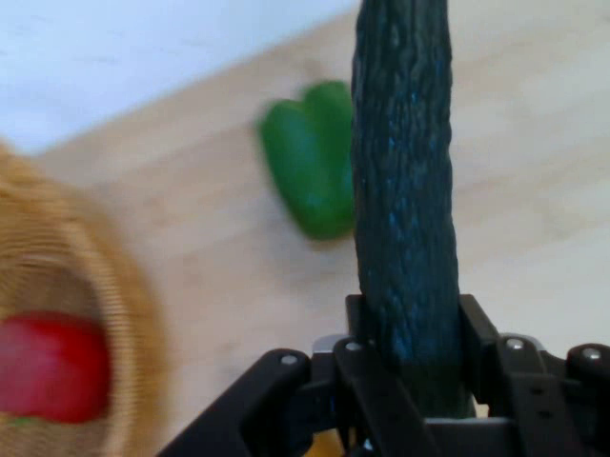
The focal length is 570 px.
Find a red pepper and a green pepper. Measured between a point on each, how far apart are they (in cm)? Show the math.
Red pepper: pixel (48, 366), depth ~ 34.8 cm
Green pepper: pixel (310, 171), depth ~ 30.3 cm
Offset across the image ~ 19.3 cm
Depth offset = 34.8 - 30.3 = 4.5 cm
Distance = sqrt(offset across the image**2 + depth offset**2) = sqrt(19.3**2 + 4.5**2) = 19.8 cm
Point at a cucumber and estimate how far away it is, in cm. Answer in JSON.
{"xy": [405, 190], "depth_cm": 14.8}
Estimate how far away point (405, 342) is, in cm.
15.1
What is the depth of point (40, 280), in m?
0.43
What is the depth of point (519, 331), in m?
0.34
